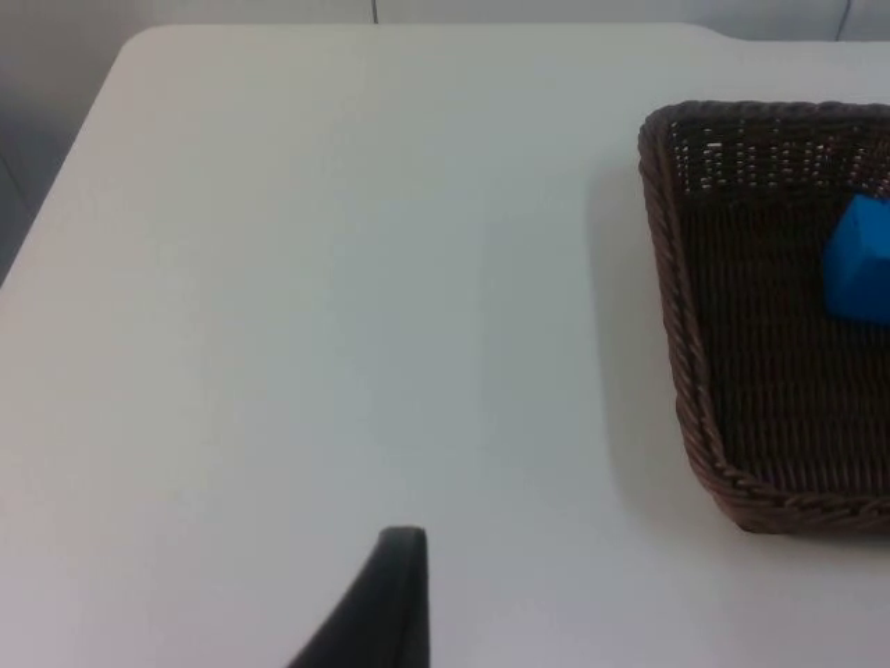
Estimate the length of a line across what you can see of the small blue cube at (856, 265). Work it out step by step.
Actual size ≈ 7.0 cm
Edge pixels: (856, 195), (856, 319)
Apparent size = 319 - 195 = 124 px
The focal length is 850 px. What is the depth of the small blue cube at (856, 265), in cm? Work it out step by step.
Depth = focal length * actual size / apparent size = 850 * 7.0 / 124 = 48.0 cm
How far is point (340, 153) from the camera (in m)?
0.626
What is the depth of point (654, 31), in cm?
72.4
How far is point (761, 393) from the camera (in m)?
0.472
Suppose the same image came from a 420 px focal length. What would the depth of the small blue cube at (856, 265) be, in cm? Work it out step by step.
Depth = focal length * actual size / apparent size = 420 * 7.0 / 124 = 23.7 cm
